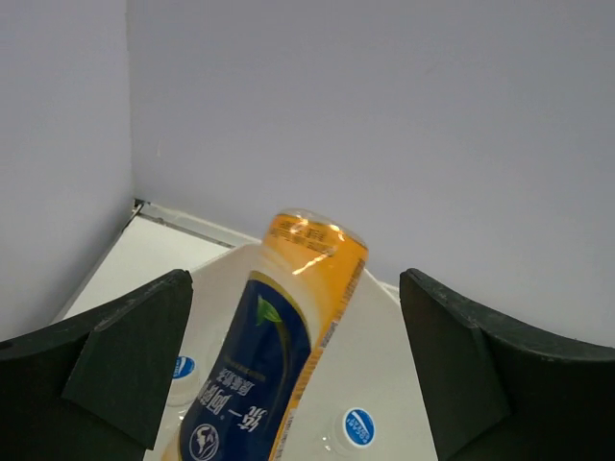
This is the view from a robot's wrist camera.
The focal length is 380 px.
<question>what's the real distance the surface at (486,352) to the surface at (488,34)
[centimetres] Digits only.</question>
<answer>40.3</answer>
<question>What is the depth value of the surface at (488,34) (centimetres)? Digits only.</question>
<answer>37.7</answer>
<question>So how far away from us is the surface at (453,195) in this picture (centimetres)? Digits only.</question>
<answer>52.2</answer>
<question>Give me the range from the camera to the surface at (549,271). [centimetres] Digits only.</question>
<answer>59.0</answer>
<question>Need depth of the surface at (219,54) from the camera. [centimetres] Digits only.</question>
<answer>44.0</answer>
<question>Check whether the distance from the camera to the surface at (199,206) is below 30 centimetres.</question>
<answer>No</answer>
